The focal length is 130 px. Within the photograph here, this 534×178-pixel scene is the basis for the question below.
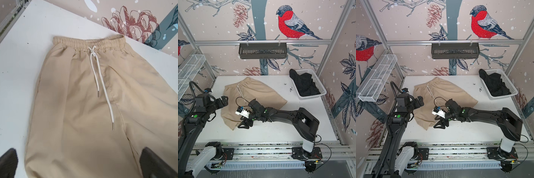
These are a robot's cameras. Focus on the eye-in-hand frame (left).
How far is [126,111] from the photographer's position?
410 mm

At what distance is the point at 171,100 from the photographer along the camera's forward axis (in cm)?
49.3

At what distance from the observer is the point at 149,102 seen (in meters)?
0.454

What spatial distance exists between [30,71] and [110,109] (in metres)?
0.256

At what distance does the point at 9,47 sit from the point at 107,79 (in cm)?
32.0

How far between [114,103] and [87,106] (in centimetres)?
9.1

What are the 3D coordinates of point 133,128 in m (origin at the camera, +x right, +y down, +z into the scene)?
(0.122, 0.104, 0.378)

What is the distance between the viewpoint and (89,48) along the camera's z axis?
45.5 cm

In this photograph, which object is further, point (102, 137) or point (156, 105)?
point (156, 105)

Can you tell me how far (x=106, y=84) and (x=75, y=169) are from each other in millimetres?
240

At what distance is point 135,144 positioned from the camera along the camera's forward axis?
357mm

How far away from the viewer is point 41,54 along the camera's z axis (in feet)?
1.264

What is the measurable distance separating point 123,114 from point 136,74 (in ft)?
0.529

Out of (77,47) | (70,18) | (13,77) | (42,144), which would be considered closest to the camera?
(42,144)

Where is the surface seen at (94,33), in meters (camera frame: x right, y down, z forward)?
(0.022, -0.210, 0.503)

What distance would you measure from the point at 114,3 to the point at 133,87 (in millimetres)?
303

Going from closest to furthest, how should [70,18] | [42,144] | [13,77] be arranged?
1. [42,144]
2. [13,77]
3. [70,18]

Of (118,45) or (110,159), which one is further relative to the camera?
(118,45)

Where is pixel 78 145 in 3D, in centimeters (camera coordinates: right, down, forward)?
(-2.7, 13.1, 32.4)

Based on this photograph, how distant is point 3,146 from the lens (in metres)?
0.269

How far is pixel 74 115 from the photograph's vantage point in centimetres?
34.8

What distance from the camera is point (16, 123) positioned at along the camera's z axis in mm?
293
